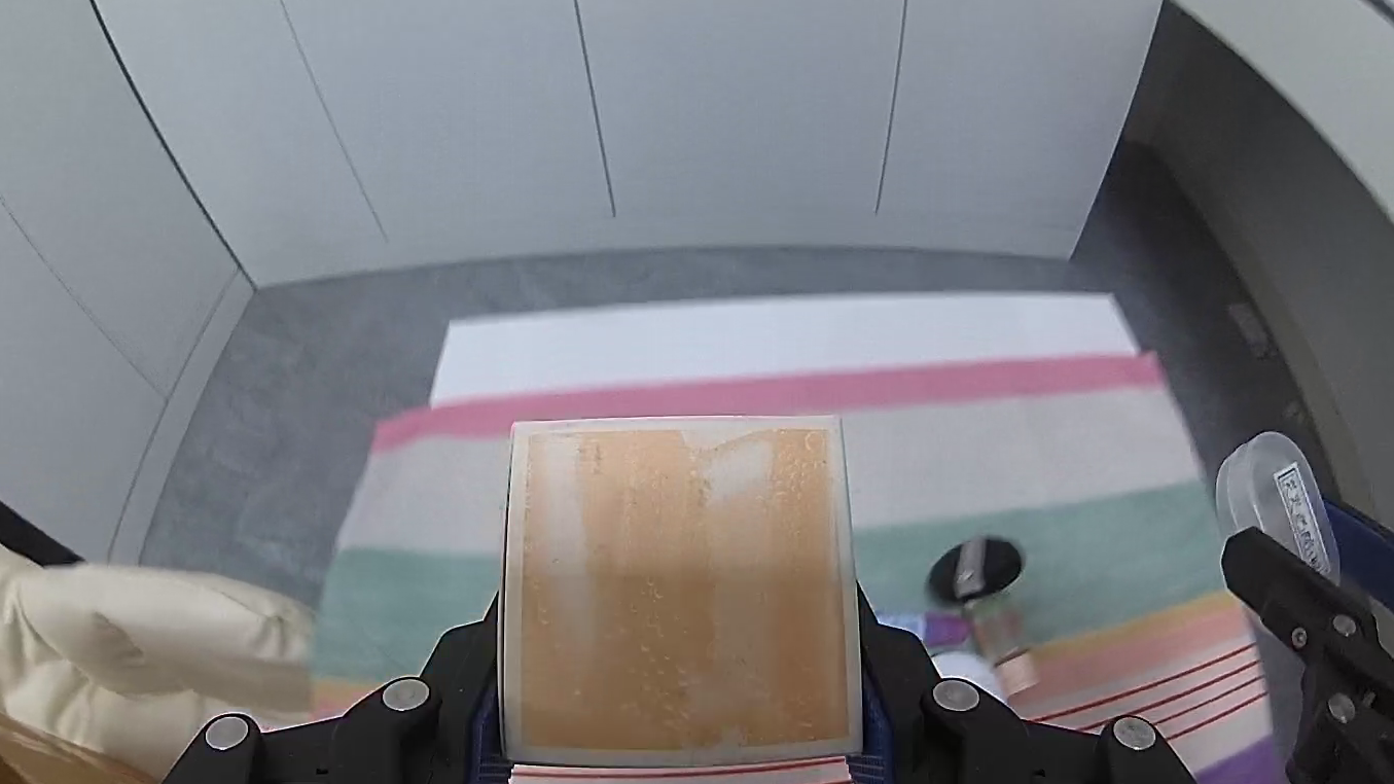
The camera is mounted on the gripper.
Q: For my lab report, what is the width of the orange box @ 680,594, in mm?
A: 51 mm
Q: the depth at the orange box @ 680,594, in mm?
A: 85 mm
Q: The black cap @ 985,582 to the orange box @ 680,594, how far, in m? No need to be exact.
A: 0.27 m
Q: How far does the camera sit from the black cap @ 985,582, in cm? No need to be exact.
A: 29 cm
